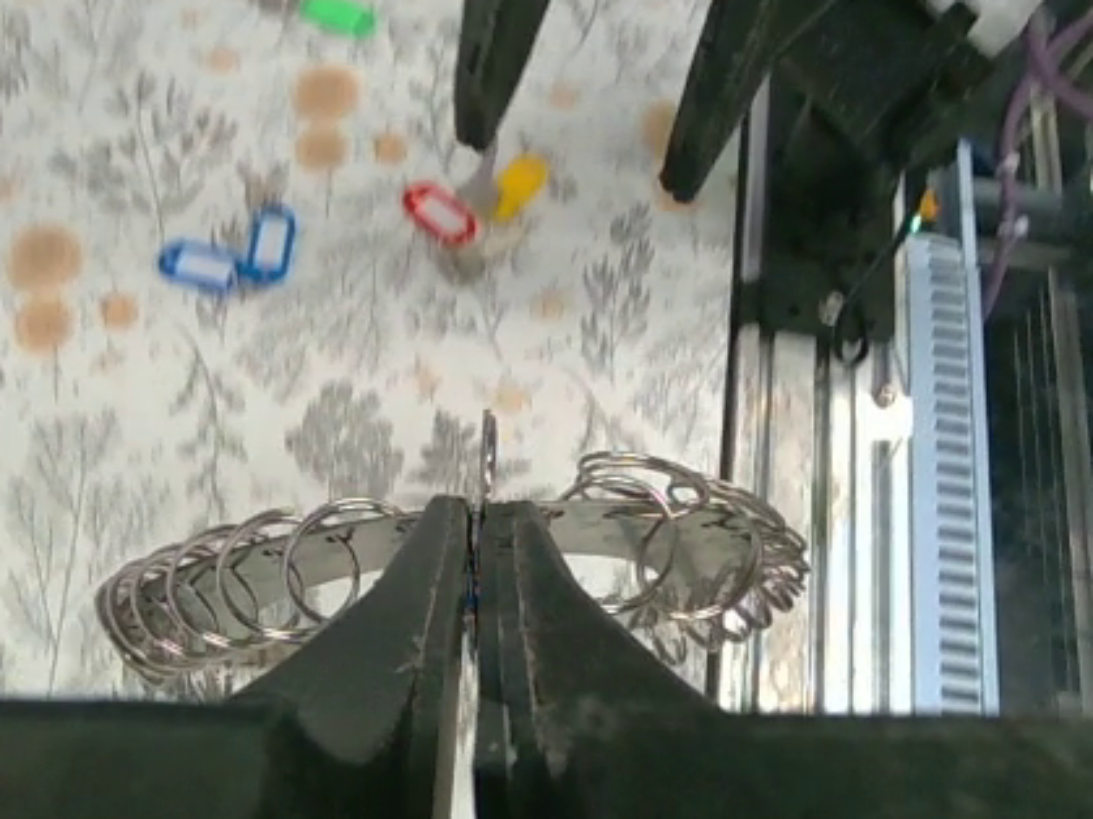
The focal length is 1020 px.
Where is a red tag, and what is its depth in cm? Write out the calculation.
Pixel: (439, 215)
Opposite edges: (405, 186), (475, 241)
Size in pixels = sqrt((475 - 405)**2 + (241 - 186)**2) = 89 px
Physical size ~ 5.1 cm
Distance = focal length * physical size / size in pixels = 1020 * 5.1 / 89 = 58.4 cm
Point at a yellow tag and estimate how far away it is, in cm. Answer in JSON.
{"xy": [517, 183], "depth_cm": 56.5}
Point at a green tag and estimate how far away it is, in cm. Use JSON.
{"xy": [335, 9], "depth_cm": 61.4}
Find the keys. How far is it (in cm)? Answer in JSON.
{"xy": [194, 264], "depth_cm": 53.6}
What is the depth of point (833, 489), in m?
0.501
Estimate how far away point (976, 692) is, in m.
0.462
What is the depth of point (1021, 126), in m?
0.587
